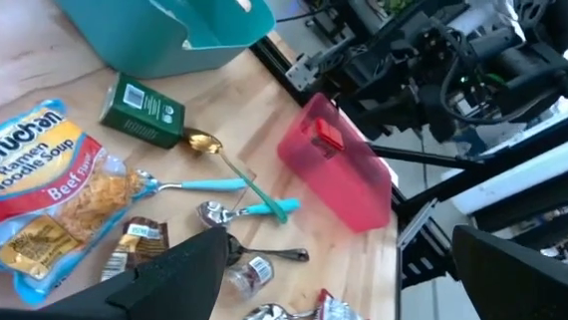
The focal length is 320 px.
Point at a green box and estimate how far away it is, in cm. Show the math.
Position in the image: (143, 114)
Endpoints: (135, 136), (154, 90)
Size in pixels = sqrt((154 - 135)**2 + (136 - 90)**2) = 50 px
Real size ~ 6.1 cm
Distance = focal length * real size / size in pixels = 320 * 6.1 / 50 = 39.0 cm
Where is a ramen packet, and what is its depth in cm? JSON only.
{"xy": [64, 187], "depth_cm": 25.4}
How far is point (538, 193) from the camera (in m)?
4.339
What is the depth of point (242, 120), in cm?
54.0
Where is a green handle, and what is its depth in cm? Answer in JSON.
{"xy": [279, 212], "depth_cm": 47.3}
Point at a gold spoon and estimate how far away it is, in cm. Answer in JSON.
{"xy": [203, 143], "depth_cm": 42.4}
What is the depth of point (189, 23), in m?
0.553
